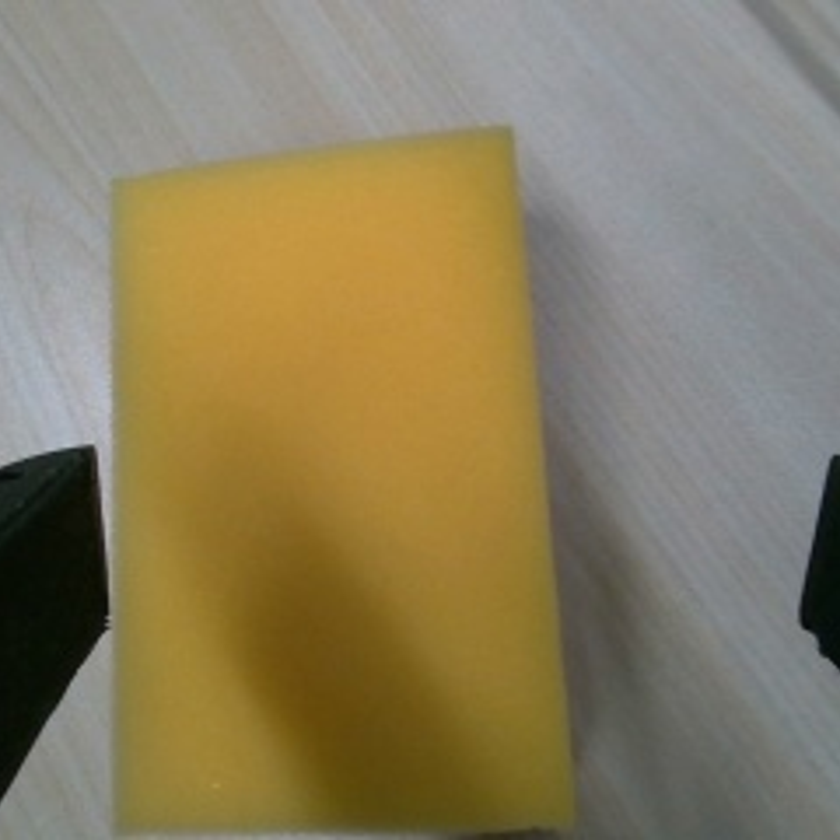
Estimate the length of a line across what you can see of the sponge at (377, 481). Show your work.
Physical span ≈ 6.6 cm
Edge pixels: (117, 484), (544, 480)
Span in the image = √((544 - 117)² + (484 - 480)²) = 427 px
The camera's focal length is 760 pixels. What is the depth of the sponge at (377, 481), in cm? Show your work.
Depth = focal length × physical span / span in the image = 760 × 6.6 / 427 = 11.7 cm
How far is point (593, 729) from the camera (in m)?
0.135
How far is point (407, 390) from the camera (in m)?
0.116
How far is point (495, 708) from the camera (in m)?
0.108
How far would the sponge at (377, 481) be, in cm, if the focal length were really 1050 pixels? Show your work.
Depth = focal length × physical span / span in the image = 1050 × 6.6 / 427 = 16.2 cm
